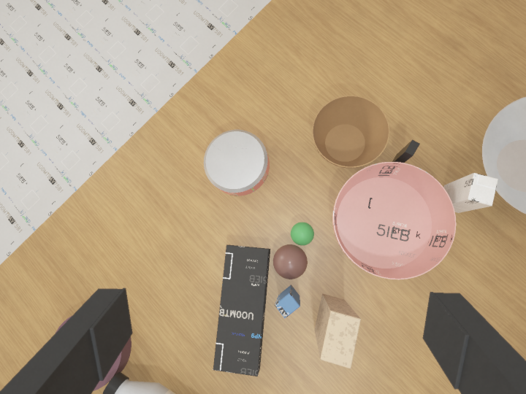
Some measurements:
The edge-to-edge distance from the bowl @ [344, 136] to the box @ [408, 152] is 2 cm.
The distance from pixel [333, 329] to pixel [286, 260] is 10 cm.
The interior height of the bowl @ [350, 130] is 5 cm.
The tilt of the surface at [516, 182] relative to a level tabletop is 0°.
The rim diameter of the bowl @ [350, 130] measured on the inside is 9 cm.
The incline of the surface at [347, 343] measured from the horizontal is 0°.
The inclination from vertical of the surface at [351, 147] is 90°.
